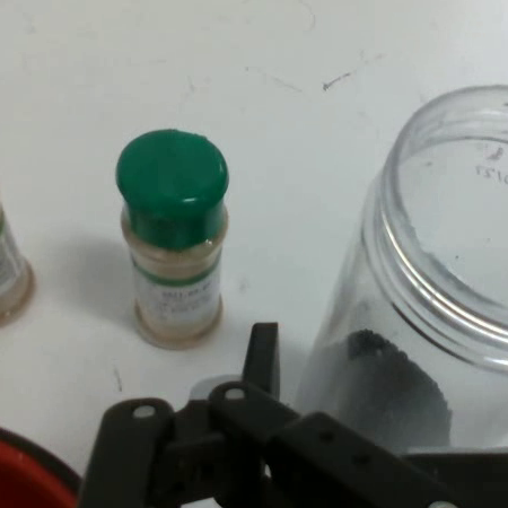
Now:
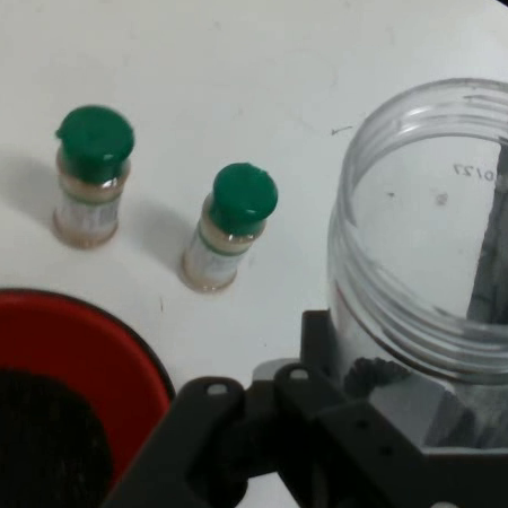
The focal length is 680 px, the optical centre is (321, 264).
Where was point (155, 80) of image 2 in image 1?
[65, 78]
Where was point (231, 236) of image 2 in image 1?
[179, 251]
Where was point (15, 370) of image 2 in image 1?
out of view
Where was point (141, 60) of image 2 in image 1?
[43, 57]
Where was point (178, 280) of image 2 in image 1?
[141, 341]
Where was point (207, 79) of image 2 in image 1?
[137, 60]
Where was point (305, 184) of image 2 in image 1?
[300, 162]
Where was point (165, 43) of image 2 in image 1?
[72, 29]
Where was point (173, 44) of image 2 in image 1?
[83, 28]
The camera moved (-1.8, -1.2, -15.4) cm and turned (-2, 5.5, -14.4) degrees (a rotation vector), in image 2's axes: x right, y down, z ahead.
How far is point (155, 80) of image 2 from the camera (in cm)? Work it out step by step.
Same point in image 1: (65, 78)
Lens distortion: small
With the camera's turn undone = (65, 78) rotated by (2, -5.5, 14.4) degrees = (46, -25)
Shift in x = 46 - 155 = -109 px
Pixels from centre = 46 - 321 = -275 px
Depth = (focal length · move right - pixels from centre · move ahead) / shift = (680 · (-1.8) - (-275) · (-15.4)) / (-109) = (-1224 - 4235) / (-109) = -5459 / (-109) = 50.1 cm
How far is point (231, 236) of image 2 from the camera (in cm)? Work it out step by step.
Same point in image 1: (179, 251)
Lens distortion: small
With the camera's turn undone = (179, 251) rotated by (2, -5.5, 14.4) degrees = (121, 183)
Shift in x = 121 - 231 = -110 px
Pixels from centre = 121 - 321 = -200 px
Depth = (focal length · move right - pixels from centre · move ahead) / shift = (680 · (-1.8) - (-200) · (-15.4)) / (-110) = (-1224 - 3080) / (-110) = -4304 / (-110) = 39.1 cm
